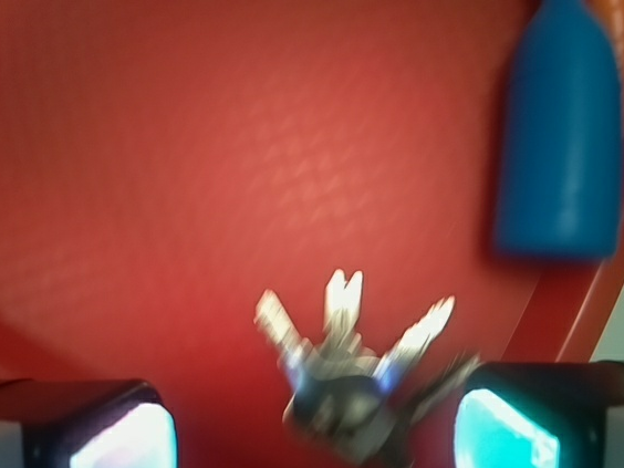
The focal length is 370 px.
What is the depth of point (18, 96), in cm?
12.3
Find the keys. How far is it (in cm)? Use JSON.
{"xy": [343, 370], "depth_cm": 12.2}
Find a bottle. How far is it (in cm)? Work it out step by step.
Position in the image: (560, 144)
Edges: (505, 123), (622, 135)
Span in pixels = sqrt((622 - 505)^2 + (135 - 123)^2) = 118 px
True span: about 3.2 cm
Depth = focal length * true span / span in pixels = 370 * 3.2 / 118 = 10.0 cm
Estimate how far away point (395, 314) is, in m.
0.124
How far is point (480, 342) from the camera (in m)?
0.123
